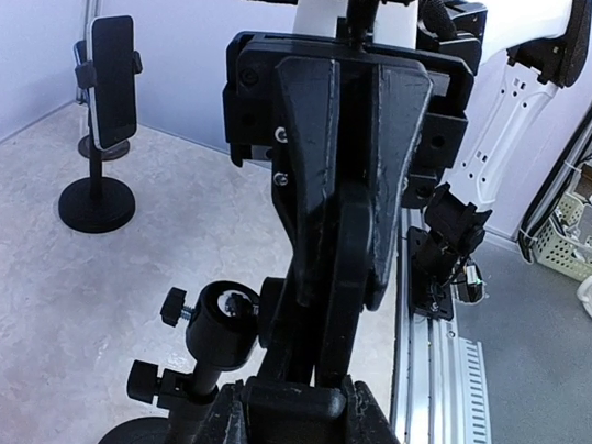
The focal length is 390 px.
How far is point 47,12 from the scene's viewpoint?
546mm

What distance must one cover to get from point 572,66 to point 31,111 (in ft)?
2.91

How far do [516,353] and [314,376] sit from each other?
535 millimetres

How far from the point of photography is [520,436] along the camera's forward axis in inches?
14.79

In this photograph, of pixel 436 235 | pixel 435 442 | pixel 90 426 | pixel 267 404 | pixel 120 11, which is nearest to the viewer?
pixel 267 404

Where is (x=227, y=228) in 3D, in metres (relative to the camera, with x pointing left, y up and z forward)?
(0.097, -0.009, 0.547)

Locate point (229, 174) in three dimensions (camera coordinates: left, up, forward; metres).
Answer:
(0.115, 0.082, 0.656)

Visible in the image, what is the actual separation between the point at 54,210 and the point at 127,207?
0.357 ft

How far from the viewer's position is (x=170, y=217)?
52.9 cm

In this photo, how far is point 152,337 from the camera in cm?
37.7

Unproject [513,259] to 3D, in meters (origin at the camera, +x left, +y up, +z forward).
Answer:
(-0.431, -0.078, 0.687)

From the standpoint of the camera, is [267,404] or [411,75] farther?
[411,75]

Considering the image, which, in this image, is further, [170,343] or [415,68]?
[170,343]

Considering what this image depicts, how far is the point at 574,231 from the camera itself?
2.510ft

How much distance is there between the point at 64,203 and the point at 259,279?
29.1 centimetres

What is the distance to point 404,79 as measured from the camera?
11.9 centimetres

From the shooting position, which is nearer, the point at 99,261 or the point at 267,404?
the point at 267,404

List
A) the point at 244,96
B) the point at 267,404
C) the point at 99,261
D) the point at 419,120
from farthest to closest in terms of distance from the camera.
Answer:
the point at 99,261 → the point at 244,96 → the point at 419,120 → the point at 267,404

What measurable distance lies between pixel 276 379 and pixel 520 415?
484 millimetres

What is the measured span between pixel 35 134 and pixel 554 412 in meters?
0.95

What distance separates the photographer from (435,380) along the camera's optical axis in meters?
0.42

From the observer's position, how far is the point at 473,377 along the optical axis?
43.9 centimetres

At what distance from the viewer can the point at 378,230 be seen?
9.7cm
